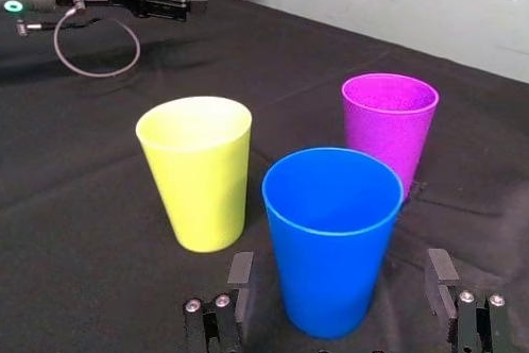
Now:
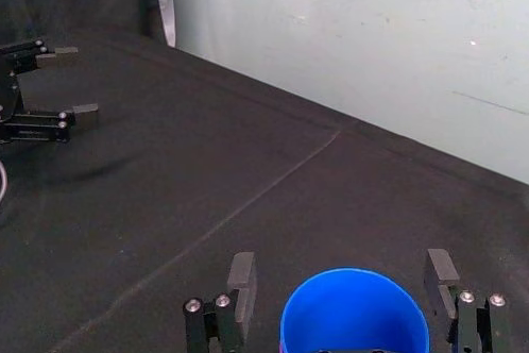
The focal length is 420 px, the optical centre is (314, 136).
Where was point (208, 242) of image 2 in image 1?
[281, 102]
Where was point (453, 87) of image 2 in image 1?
[494, 41]
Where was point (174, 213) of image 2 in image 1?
[254, 87]
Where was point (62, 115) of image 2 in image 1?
[183, 0]
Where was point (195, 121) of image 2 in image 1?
[269, 42]
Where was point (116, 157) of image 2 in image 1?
[208, 58]
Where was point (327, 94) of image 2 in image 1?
hidden
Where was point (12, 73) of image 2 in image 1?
out of view
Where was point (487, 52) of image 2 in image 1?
[526, 6]
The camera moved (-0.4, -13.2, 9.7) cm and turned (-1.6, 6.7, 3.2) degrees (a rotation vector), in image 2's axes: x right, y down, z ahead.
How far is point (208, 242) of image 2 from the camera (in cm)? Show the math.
Same point in image 1: (281, 102)
Lens distortion: small
With the camera's turn undone = (281, 102) rotated by (1.6, -6.7, -3.2) degrees = (229, 93)
Shift in y = 93 - 242 = -149 px
Pixels from centre = 93 - 136 = -43 px
Depth = (focal length * move down - pixels from centre * move ahead) / shift = (420 * (-13.2) - (-43) * 9.7) / (-149) = (-5544 - (-417.1)) / (-149) = -5126.9 / (-149) = 34.4 cm
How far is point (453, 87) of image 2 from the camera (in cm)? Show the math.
Same point in image 1: (494, 41)
Lens distortion: small
With the camera's turn undone = (494, 41) rotated by (1.6, -6.7, -3.2) degrees = (434, 24)
Shift in y = 24 - 87 = -63 px
Pixels from centre = 24 - 136 = -112 px
Depth = (focal length * move down - pixels from centre * move ahead) / shift = (420 * (-13.2) - (-112) * 9.7) / (-63) = (-5544 - (-1086.4)) / (-63) = -4457.6 / (-63) = 70.8 cm
